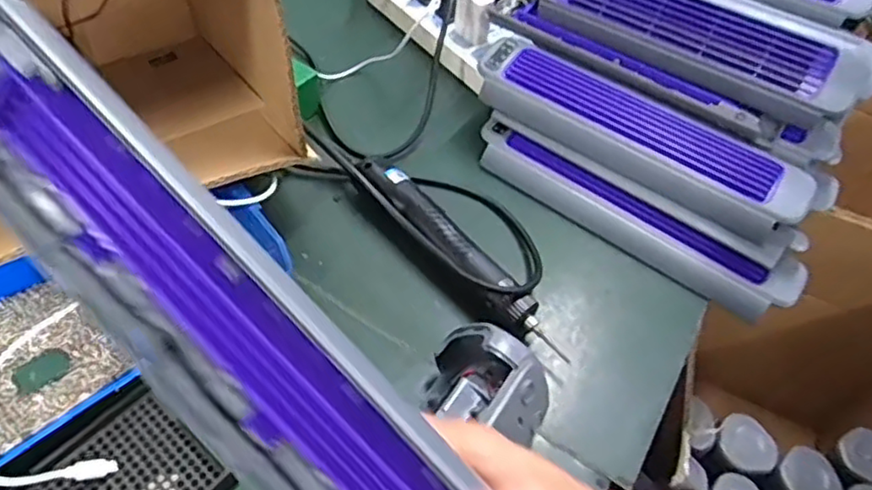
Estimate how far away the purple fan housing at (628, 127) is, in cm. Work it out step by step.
Edge pixels: (478, 64), (803, 218)
Physical size ~ 32.2 cm
Size in the image = sqrt((803 - 478)**2 + (218 - 64)**2) = 360 px
Focal length ~ 660 px
Distance from the camera = focal length * physical size / size in the image = 660 * 32.2 / 360 = 59.0 cm
